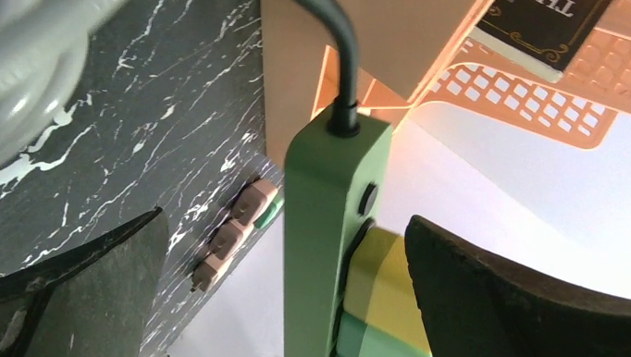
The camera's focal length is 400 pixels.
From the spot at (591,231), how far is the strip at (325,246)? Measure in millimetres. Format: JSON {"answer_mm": 914}
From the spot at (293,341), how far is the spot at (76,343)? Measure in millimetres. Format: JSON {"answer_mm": 158}
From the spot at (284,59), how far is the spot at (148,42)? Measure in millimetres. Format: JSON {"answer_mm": 93}
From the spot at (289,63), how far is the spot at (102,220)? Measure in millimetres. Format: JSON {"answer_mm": 134}
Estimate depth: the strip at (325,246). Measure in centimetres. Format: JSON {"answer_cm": 16.5}
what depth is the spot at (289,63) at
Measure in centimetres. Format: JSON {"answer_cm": 22.5}
